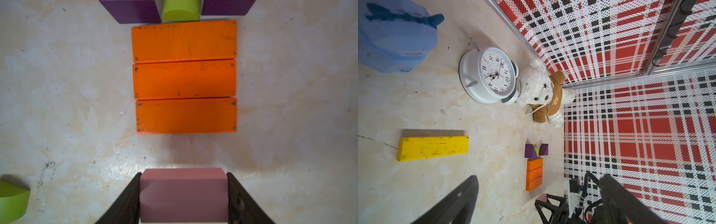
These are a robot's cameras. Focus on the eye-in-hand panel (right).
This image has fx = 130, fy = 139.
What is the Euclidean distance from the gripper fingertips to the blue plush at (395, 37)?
The blue plush at (395, 37) is 17.3 cm away.
